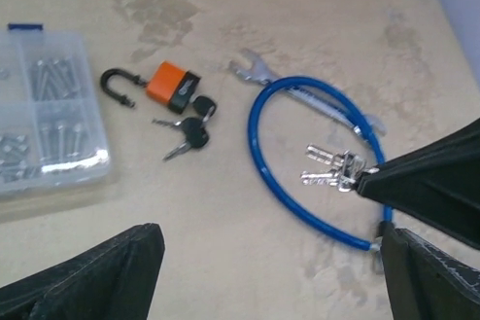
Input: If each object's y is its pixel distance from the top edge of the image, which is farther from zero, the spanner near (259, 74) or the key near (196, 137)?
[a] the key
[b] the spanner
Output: a
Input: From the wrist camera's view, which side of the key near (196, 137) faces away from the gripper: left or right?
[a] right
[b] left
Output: b
